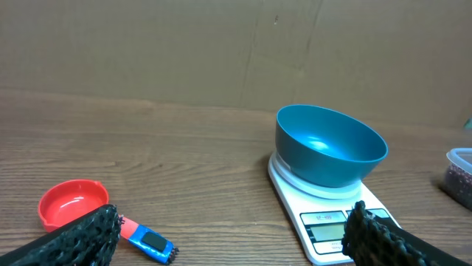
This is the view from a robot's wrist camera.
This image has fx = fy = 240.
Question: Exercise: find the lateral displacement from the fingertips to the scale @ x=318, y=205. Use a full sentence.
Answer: Measured left/right from the fingertips, the scale @ x=318, y=205 sits 113 millimetres right.

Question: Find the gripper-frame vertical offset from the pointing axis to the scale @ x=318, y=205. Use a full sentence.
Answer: The TCP, moving up or down in the gripper's own frame to center on the scale @ x=318, y=205, needs to go 162 millimetres down.

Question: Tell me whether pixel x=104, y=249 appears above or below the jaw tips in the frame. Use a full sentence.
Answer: Pixel x=104, y=249 appears below the jaw tips in the frame.

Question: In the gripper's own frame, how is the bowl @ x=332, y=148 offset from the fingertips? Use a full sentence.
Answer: Using the gripper's own axes, the move from the fingertips to the bowl @ x=332, y=148 is 172 millimetres right, 143 millimetres down and 307 millimetres forward.

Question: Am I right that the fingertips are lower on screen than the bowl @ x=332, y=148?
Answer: Yes.

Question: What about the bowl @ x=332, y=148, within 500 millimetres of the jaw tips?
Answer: Yes.

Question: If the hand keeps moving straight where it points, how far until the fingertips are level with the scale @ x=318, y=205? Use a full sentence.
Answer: The approach-axis offset between the TCP and the scale @ x=318, y=205 is 182 millimetres.

